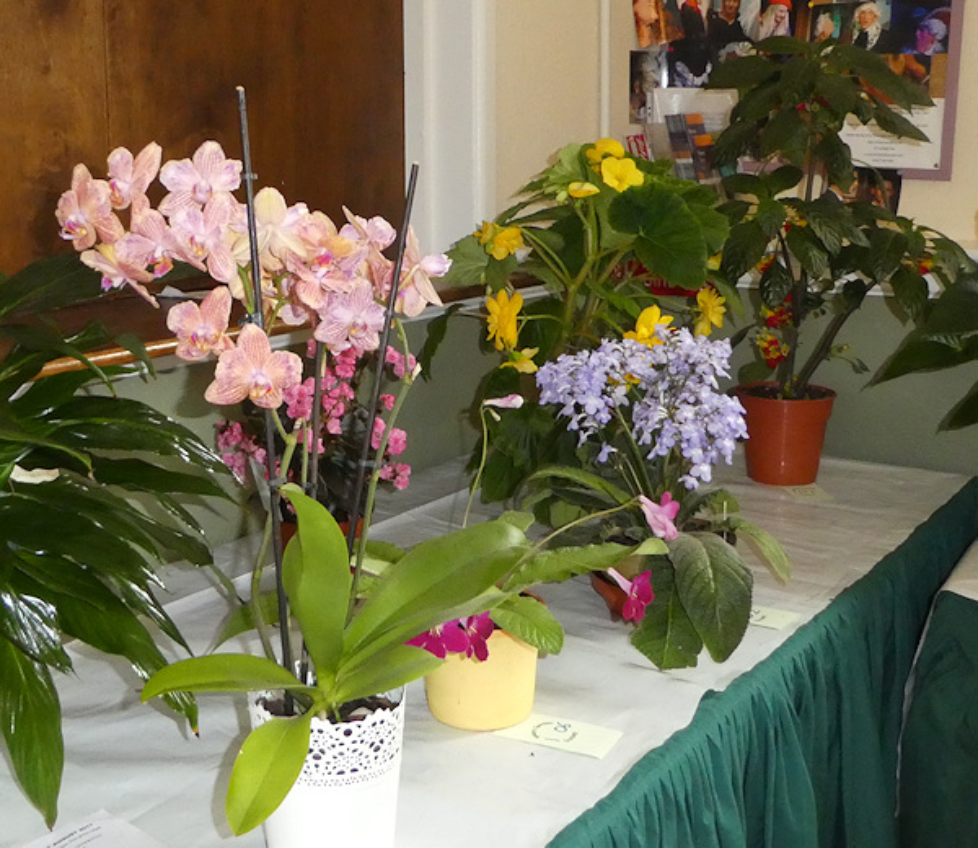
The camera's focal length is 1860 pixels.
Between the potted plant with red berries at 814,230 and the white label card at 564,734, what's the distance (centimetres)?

My estimate is 92.7 cm.

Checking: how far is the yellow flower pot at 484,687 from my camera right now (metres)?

The depth is 1.733 m.

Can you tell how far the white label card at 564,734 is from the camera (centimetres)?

About 174.6 cm from the camera.

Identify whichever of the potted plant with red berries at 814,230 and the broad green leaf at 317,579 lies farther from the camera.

The potted plant with red berries is farther.

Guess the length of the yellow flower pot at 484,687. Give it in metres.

Best guess, 0.107 m.

